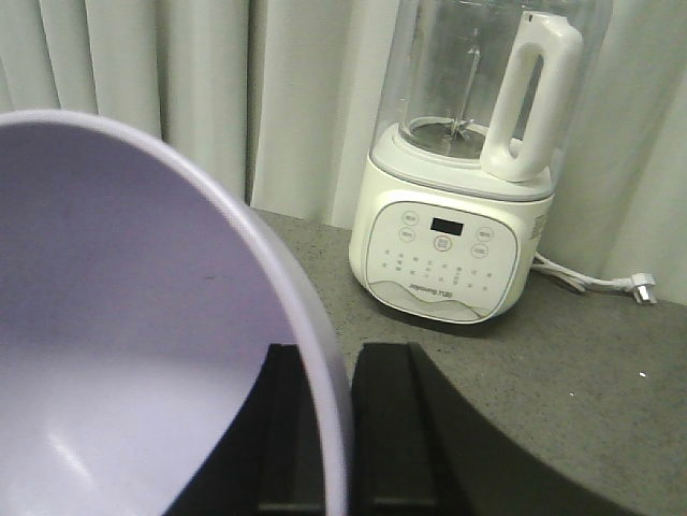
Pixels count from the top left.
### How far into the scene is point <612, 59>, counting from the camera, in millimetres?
about 602 millimetres

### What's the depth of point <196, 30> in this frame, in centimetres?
about 69.7 centimetres

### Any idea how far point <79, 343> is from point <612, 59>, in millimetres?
about 628 millimetres

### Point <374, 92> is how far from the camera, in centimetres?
about 66.6 centimetres

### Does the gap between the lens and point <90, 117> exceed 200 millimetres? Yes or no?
no

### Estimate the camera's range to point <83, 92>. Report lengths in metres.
about 0.767 metres

